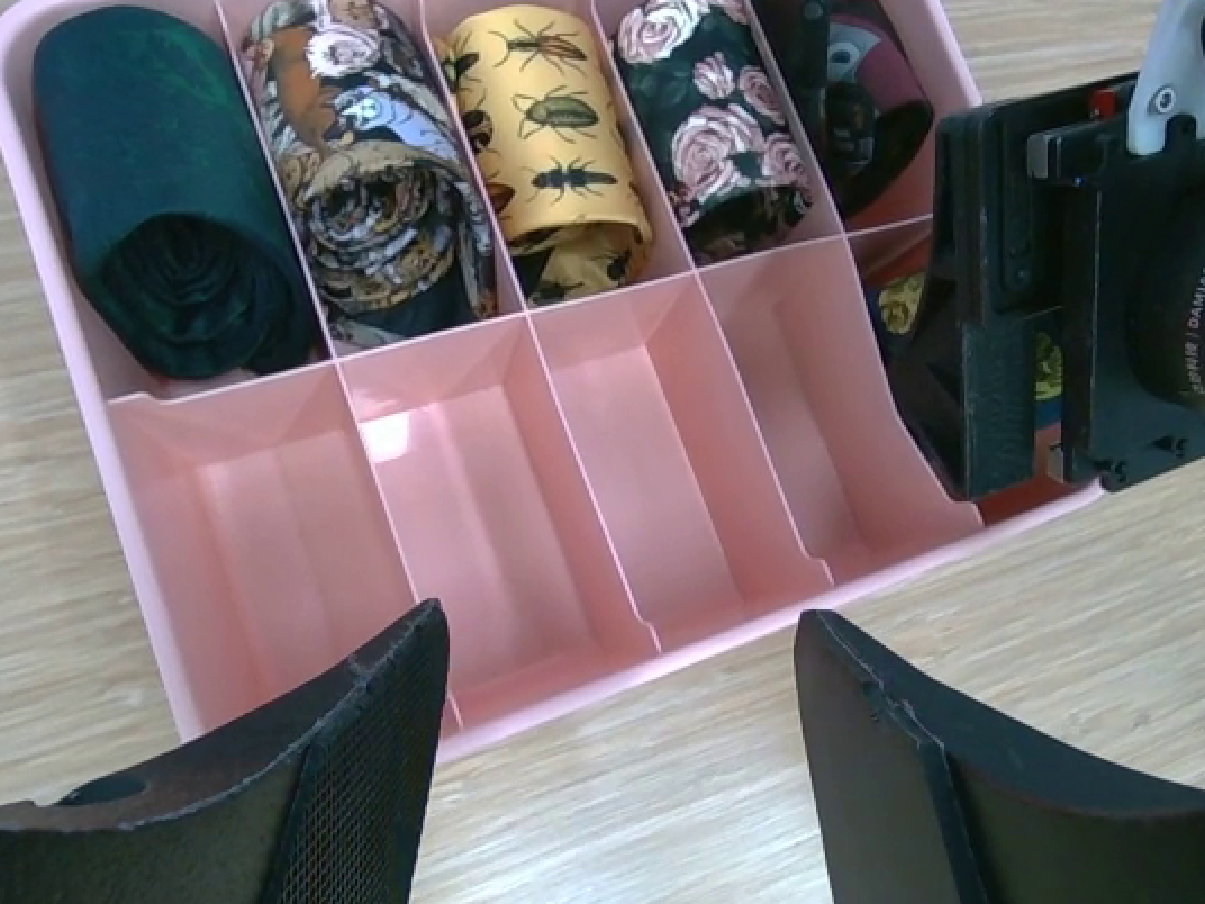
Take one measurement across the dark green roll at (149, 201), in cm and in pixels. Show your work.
Physical span ≈ 5.7 cm
Edge pixels: (65, 228), (267, 165)
Apparent span = sqrt((267 - 65)^2 + (228 - 165)^2) = 212 px
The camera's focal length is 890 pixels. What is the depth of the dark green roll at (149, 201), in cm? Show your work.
Depth = focal length * physical span / apparent span = 890 * 5.7 / 212 = 23.9 cm
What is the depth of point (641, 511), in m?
0.34
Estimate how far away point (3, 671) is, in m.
0.28
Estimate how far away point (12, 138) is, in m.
0.23
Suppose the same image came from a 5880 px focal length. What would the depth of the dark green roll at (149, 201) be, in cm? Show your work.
Depth = focal length * physical span / apparent span = 5880 * 5.7 / 212 = 158.1 cm
